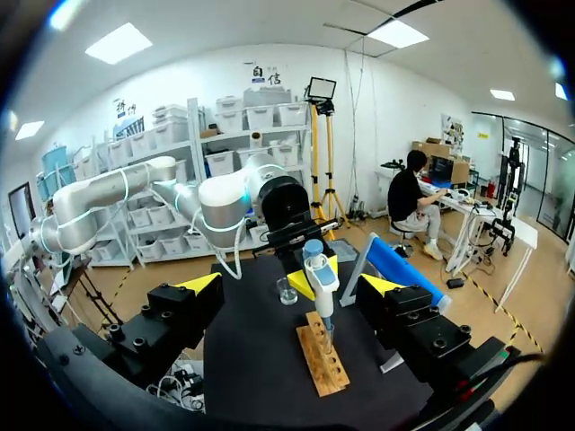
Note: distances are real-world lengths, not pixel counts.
Q1. How far would I have to move to get from point (336, 92) to point (354, 66) in a straight line?
A1. 0.58 metres

Q2. For the log: distance between point (184, 168) and point (379, 127)?
A2. 2.75 metres

Q3. Does point (336, 92) appear deeper in the image than point (245, 351)? (Y/N)
A3. Y

Q4. From where this photo was taken, how far away is point (269, 290)?
A4. 0.68 metres

